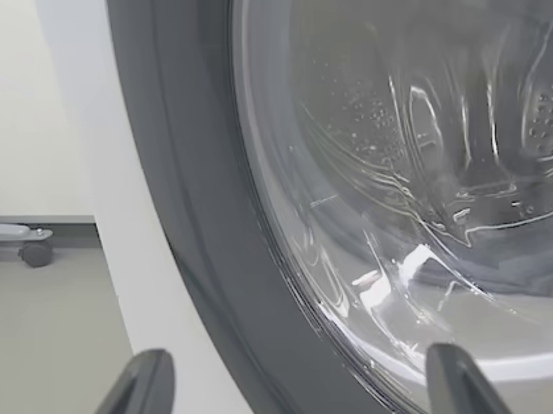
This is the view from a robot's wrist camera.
| point x=37, y=220 distance from lens | 1.342 m. |
| point x=16, y=344 z distance from camera | 1.049 m. |
| point x=27, y=33 depth | 1.158 m. |
